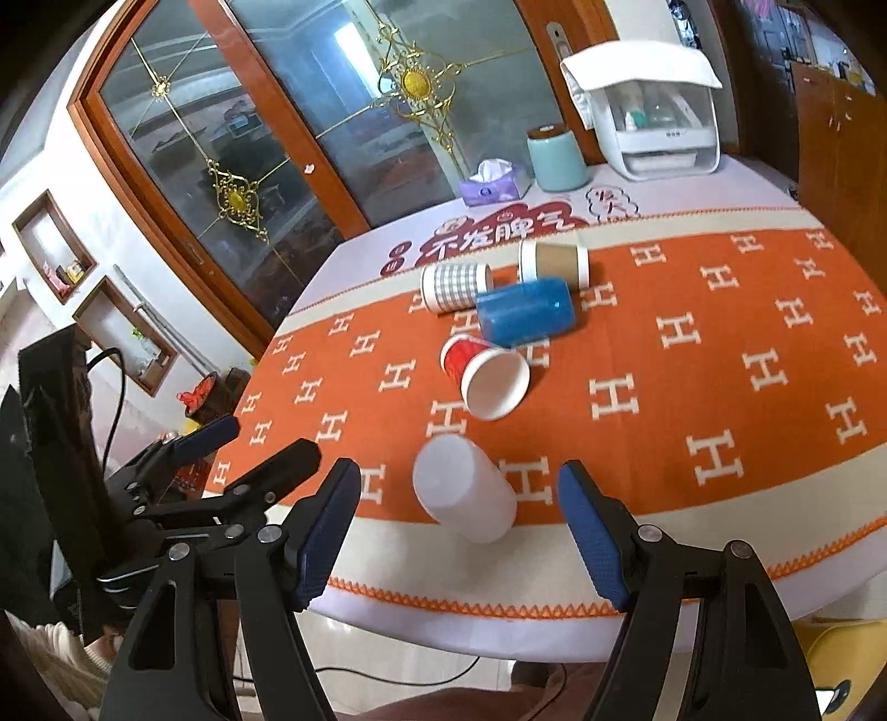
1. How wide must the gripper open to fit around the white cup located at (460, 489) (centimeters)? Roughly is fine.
6
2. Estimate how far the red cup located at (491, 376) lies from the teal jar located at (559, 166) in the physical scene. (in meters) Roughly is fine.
0.53
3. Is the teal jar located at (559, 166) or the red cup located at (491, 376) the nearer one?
red cup
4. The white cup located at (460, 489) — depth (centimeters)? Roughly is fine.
22
